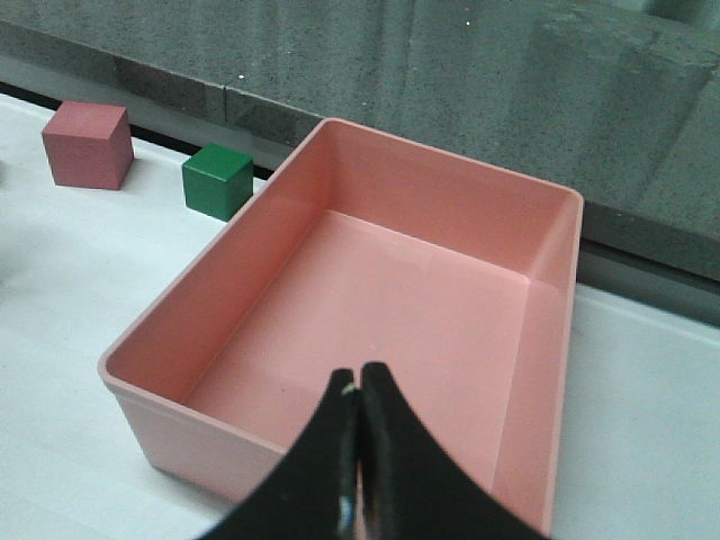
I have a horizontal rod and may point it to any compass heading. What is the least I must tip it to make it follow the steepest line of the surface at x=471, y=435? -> about 1°
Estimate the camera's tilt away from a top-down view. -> about 47°
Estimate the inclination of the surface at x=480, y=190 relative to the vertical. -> about 2°
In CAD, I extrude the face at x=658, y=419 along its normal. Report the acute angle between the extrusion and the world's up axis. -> about 0°
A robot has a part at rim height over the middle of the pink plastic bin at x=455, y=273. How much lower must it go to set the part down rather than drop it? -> about 9.4 cm
